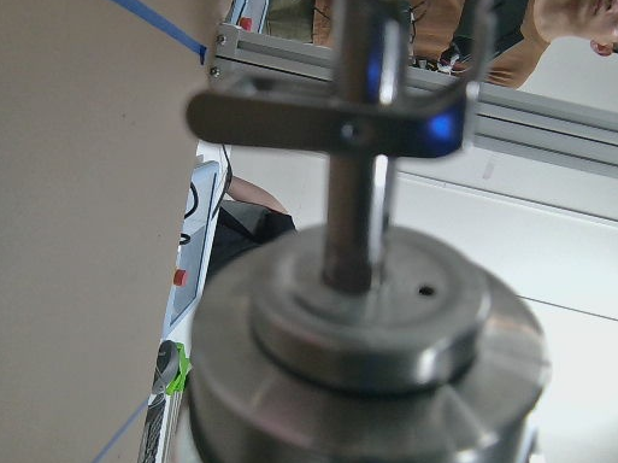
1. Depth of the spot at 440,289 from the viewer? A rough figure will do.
about 15 cm
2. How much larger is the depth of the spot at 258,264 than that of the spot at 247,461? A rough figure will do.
about 3 cm
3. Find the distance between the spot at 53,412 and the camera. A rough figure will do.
about 40 cm
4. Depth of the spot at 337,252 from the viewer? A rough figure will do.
about 14 cm
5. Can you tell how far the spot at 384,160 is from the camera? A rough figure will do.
about 14 cm
